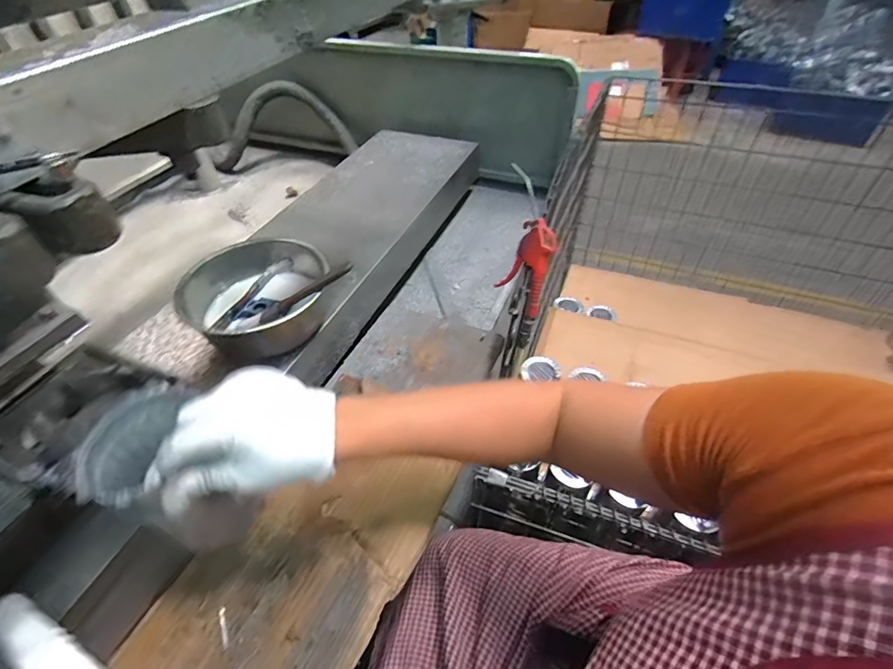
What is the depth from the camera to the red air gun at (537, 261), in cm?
63.8
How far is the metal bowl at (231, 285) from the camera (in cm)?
61.1
